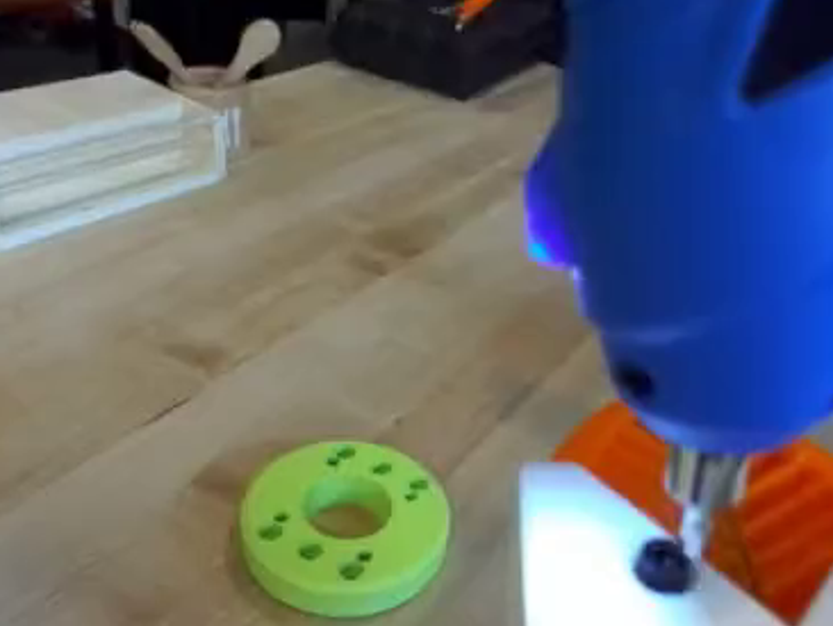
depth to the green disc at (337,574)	34 centimetres
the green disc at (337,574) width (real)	9 centimetres
